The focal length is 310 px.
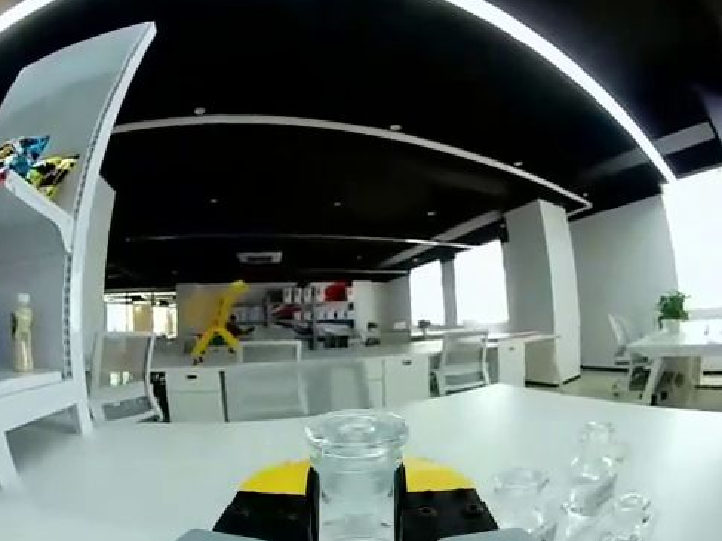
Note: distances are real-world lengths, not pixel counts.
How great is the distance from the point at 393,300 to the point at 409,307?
349mm

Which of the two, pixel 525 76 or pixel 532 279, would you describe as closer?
pixel 525 76

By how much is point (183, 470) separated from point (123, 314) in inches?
211.14

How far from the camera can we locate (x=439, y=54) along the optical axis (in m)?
1.934

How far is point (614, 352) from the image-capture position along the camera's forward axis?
3540 millimetres

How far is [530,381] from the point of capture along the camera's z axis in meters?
3.671

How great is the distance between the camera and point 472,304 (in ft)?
17.020

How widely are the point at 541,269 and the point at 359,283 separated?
2851mm

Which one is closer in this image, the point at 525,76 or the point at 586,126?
the point at 525,76

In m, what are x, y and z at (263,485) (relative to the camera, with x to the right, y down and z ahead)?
(-0.030, 0.064, 0.075)

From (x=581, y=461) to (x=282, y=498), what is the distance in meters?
0.262

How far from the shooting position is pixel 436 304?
523.2 cm

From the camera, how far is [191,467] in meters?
0.431

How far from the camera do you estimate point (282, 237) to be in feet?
16.328

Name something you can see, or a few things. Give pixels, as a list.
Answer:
- clear glass reagent bottle (356, 518)

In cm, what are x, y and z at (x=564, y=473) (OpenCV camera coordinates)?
(32.9, 30.8, 33.8)

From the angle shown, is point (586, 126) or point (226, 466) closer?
point (226, 466)

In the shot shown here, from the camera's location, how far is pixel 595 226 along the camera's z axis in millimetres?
4107
